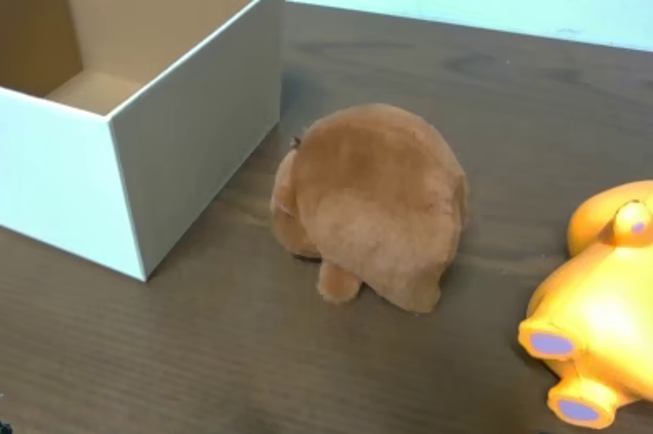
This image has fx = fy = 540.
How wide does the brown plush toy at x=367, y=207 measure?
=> About 9.3 centimetres across.
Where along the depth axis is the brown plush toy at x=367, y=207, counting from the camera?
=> Its depth is about 24.7 centimetres.
